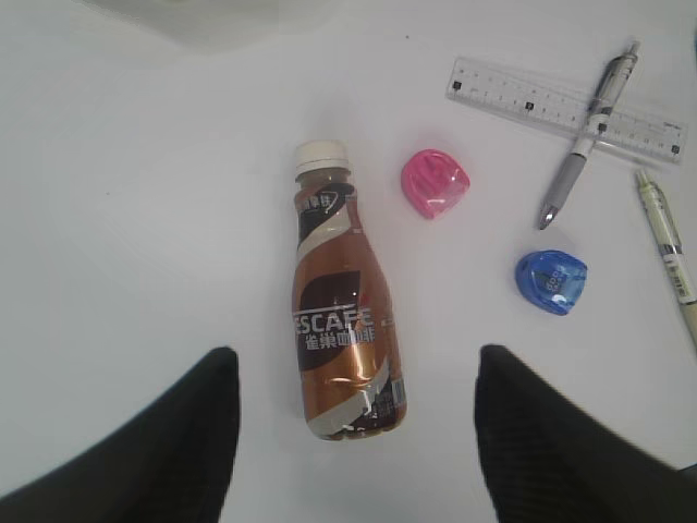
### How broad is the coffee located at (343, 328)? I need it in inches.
2.1 inches

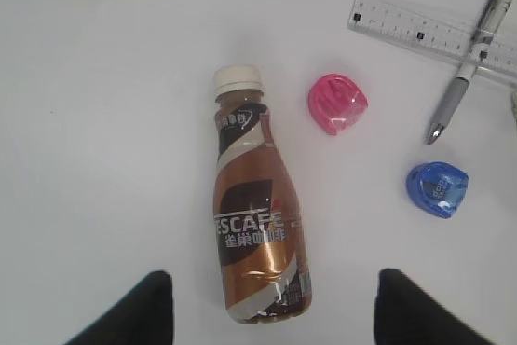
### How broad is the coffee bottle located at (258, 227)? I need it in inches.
2.1 inches

